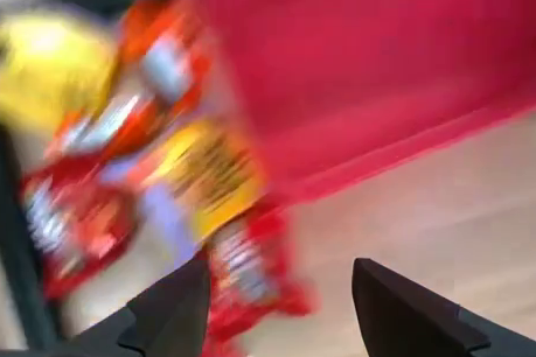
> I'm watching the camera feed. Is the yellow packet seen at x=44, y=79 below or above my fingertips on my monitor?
In the frame, the yellow packet seen at x=44, y=79 is above the fingertips.
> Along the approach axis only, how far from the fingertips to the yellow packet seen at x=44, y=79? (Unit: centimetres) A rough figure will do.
Roughly 12 cm ahead of the tips.
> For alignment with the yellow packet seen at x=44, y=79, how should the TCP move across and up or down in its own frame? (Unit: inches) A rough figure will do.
It's 5 in left and 2 in up.
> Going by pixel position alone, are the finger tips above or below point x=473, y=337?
In the image, the finger tips are above point x=473, y=337.
